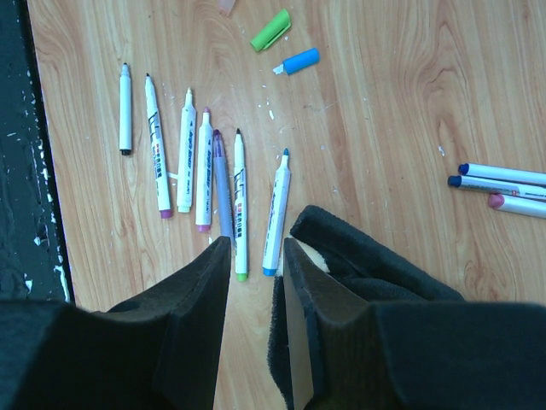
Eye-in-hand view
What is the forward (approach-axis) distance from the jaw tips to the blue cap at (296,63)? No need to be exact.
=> 0.20 meters.
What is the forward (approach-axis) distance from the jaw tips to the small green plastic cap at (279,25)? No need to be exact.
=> 0.22 meters.
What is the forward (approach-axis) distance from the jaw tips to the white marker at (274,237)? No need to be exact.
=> 0.08 meters.
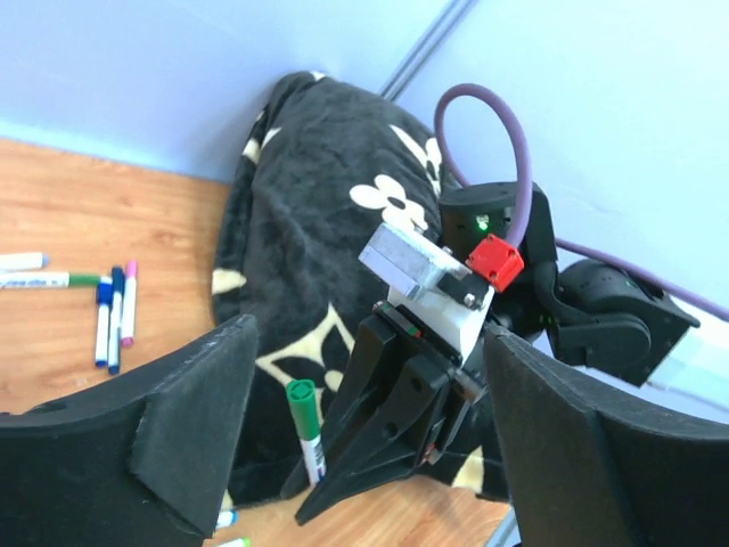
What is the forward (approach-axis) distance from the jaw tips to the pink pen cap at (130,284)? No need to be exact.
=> 0.23 meters.
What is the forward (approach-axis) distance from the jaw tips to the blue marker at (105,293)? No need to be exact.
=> 0.20 meters.
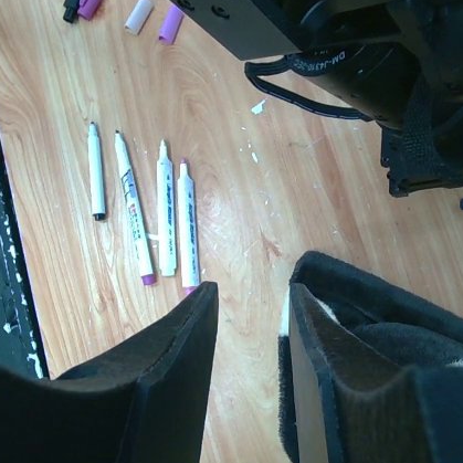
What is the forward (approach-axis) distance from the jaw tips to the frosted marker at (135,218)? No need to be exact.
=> 0.15 meters.
